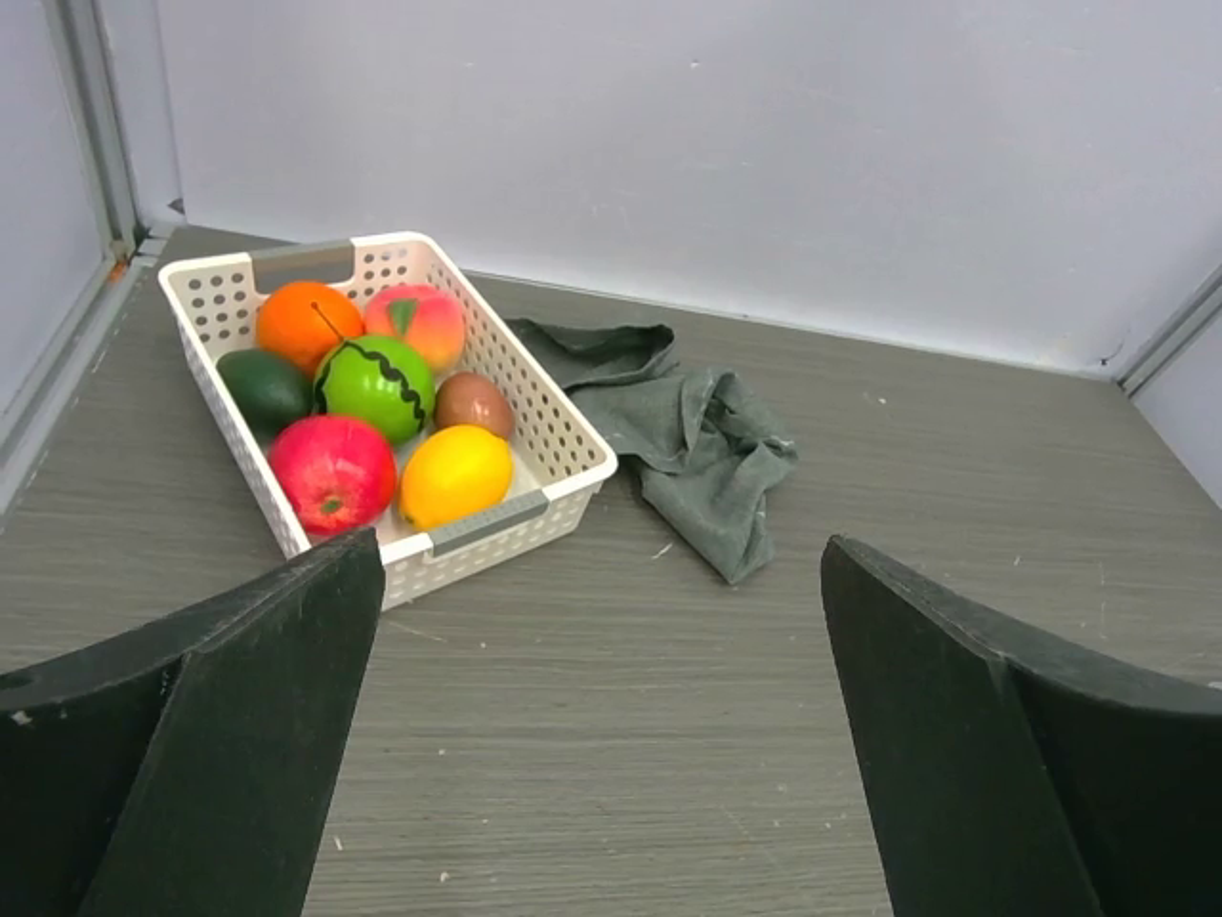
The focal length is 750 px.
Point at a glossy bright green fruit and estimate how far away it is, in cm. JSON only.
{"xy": [375, 381], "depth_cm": 50.1}
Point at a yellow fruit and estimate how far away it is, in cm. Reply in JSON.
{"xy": [461, 472], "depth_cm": 49.0}
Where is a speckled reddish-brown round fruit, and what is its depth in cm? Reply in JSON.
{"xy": [468, 400], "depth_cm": 54.6}
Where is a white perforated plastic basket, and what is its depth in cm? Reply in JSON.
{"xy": [562, 459], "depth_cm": 54.5}
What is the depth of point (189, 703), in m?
0.08
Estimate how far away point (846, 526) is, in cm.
64.2
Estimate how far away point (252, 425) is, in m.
0.50
